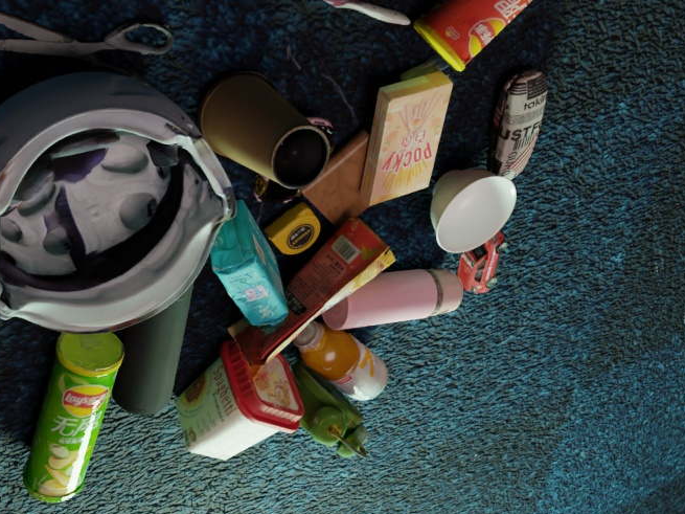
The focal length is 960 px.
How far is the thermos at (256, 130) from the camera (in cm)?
91.3
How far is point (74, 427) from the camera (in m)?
1.027
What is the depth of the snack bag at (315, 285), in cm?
111.6
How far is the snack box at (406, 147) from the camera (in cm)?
106.9
